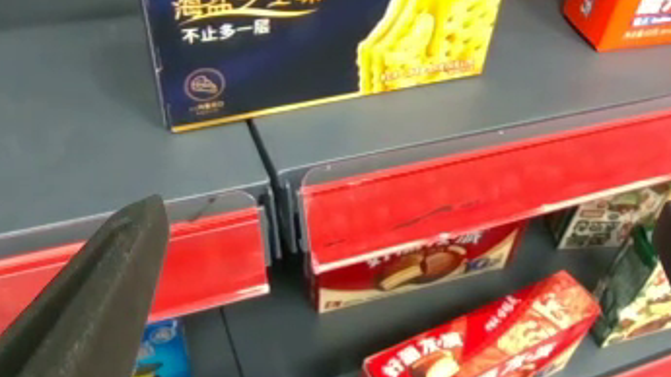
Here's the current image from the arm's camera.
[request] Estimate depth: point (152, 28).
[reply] approx. 24.4 cm
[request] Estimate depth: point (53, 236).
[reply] approx. 24.3 cm
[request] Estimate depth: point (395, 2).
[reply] approx. 27.2 cm
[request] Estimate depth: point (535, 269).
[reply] approx. 74.2 cm
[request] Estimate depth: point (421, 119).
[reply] approx. 29.1 cm
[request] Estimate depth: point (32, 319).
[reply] approx. 8.8 cm
